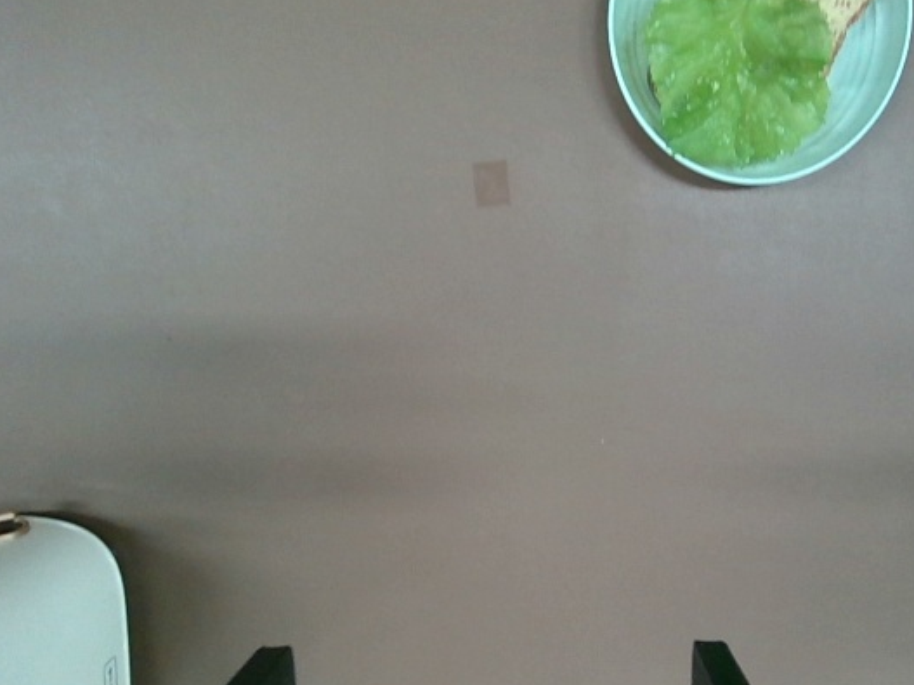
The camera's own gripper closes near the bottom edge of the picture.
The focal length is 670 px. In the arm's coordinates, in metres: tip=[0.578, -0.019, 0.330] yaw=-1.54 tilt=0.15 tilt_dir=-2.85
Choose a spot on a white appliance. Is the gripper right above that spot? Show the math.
White appliance: pixel (54, 633)
Going straight down, the gripper lands at: (507, 385)
Offset right in the picture ~ -0.296 m
Offset up in the picture ~ -0.140 m
Picture right, in the arm's axes = (cos(yaw), sin(yaw)) = (cos(-1.54), sin(-1.54)) = (0.031, -1.000)
Picture up, in the arm's axes = (-sin(yaw), cos(yaw)) = (1.000, 0.031)
Move = offset right * picture right + offset up * picture up = -0.296 * (0.031, -1.000) + (-0.140) * (1.000, 0.031) = (-0.149, 0.292) m
Target = tip + move = (0.578, -0.019) + (-0.149, 0.292) = (0.429, 0.273) m
Distance to move = sqrt((-0.149)**2 + 0.292**2) = 0.328 m
Lined up (within 0.02 m)? 0.328 >= 0.02, so no
